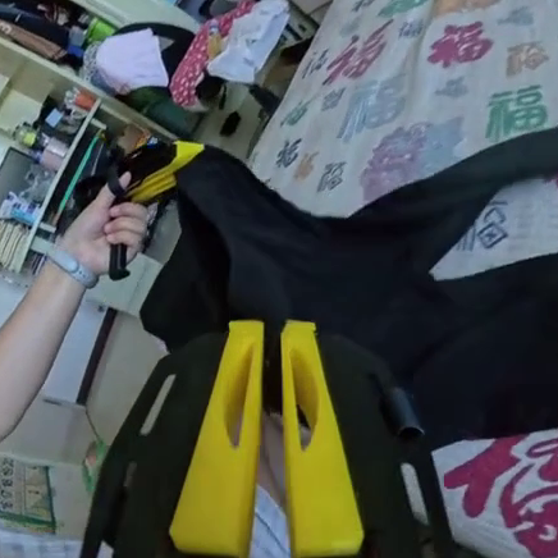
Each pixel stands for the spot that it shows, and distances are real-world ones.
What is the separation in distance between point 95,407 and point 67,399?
1.093ft

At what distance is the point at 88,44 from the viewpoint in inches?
79.84

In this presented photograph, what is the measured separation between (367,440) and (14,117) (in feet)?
10.41

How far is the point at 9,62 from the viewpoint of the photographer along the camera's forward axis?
5.935 feet

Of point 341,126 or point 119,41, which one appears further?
point 119,41

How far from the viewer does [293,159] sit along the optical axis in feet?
2.72

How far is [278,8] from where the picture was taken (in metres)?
1.42

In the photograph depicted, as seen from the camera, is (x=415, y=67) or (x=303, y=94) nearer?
(x=415, y=67)

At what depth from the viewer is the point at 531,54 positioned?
0.45 metres

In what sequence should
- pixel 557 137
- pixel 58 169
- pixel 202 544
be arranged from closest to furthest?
1. pixel 202 544
2. pixel 557 137
3. pixel 58 169

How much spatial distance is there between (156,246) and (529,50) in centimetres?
276.3

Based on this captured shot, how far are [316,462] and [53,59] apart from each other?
274.8cm

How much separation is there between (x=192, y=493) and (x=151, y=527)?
0.035ft

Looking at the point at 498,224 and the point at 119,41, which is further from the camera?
the point at 119,41

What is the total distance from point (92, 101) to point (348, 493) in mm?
2675

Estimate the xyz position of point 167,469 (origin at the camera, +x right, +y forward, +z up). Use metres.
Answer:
(-0.023, 0.065, -0.039)

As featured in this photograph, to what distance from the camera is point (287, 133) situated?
0.91m

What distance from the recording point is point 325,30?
1076 millimetres

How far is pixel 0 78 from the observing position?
6.455ft

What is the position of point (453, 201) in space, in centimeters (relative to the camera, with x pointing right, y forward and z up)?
(22.2, 43.1, 10.4)

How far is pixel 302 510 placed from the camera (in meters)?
0.06

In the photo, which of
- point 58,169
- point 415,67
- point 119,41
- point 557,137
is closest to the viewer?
point 557,137

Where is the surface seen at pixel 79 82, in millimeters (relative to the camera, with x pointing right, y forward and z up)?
(-1243, 1945, 1290)
